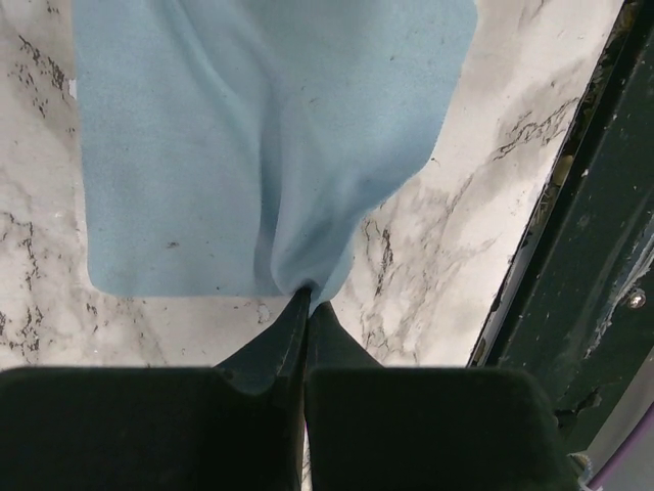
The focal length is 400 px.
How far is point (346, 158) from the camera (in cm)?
14.0
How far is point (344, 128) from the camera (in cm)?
13.6
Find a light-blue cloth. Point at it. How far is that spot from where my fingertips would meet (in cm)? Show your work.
Where the fingertips would meet: at (312, 301), depth ≈ 14.9 cm
Light-blue cloth: at (248, 125), depth ≈ 12.6 cm
Ahead = object depth - fingertip depth = 12.6 - 14.9 = -2.3 cm
Right of the fingertips ≈ -1.9 cm
Down from the fingertips ≈ -5.8 cm
Distance = √(ahead² + right² + down²) = √((-2.3)² + (-1.9)² + (-5.8)²) = 6.5 cm
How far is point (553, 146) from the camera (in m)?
0.168
